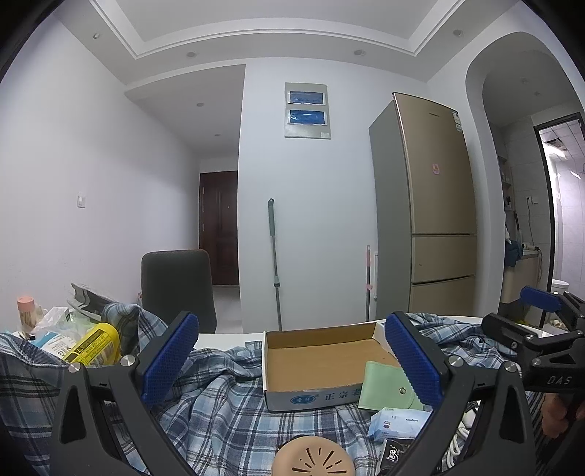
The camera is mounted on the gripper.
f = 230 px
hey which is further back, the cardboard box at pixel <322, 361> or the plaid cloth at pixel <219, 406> I'd go with the cardboard box.
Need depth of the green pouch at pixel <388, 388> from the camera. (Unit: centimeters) About 22.5 cm from the camera.
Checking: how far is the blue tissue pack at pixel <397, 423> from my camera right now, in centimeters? 16.6 cm or so.
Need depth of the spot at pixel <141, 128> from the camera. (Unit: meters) Maybe 1.823 m.
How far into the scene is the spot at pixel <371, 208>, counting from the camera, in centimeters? Estimated at 148.9 cm.
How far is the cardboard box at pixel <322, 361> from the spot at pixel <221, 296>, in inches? Around 134.6 in, point to point.
